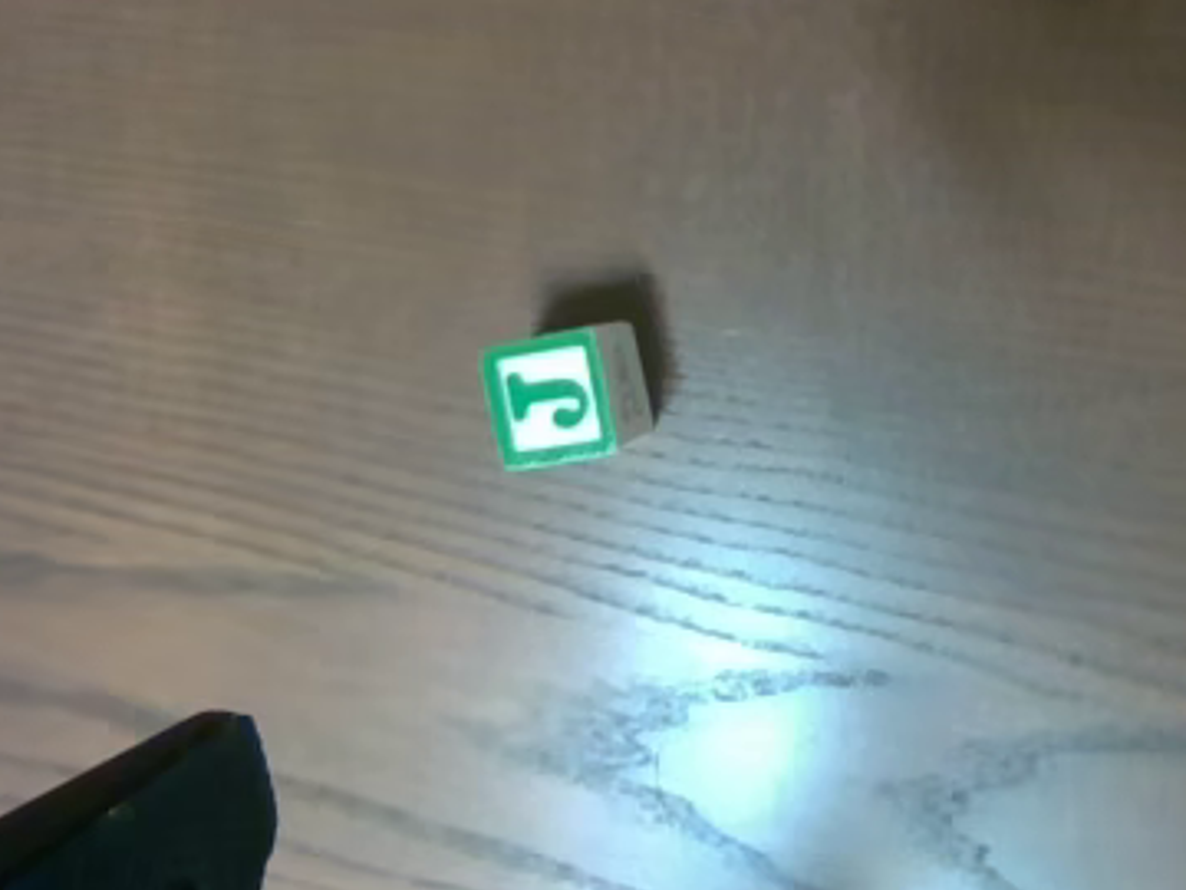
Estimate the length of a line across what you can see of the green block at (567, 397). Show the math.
Real span ≈ 3.0 cm
Endpoints: (555, 333), (580, 459)
Apparent span = √((580 - 555)² + (459 - 333)²) = 128 px
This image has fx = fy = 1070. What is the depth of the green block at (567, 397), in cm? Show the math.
Distance from the camera = focal length · real span / apparent span = 1070 · 3.0 / 128 = 25.1 cm
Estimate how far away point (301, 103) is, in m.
0.288
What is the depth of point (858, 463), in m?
0.269
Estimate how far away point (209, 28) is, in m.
0.291
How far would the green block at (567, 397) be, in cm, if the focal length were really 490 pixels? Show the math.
Distance from the camera = focal length · real span / apparent span = 490 · 3.0 / 128 = 11.5 cm
